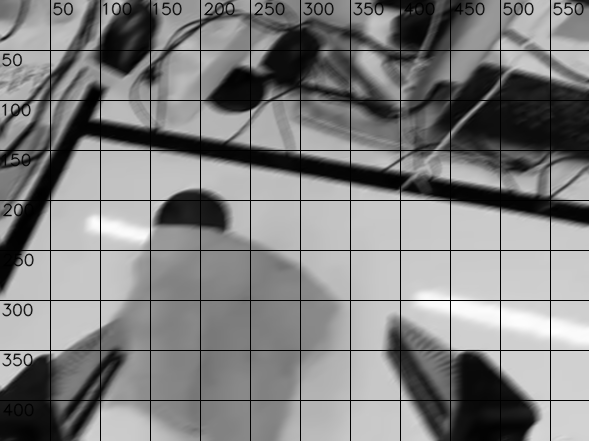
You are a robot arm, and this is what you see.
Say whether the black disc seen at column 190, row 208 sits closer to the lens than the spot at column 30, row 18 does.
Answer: Yes
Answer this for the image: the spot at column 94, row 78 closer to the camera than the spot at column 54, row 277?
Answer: No
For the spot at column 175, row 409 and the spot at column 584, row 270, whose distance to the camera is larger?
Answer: The spot at column 584, row 270
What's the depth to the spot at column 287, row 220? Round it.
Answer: 40 cm
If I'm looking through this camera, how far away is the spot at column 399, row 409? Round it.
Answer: 32 cm
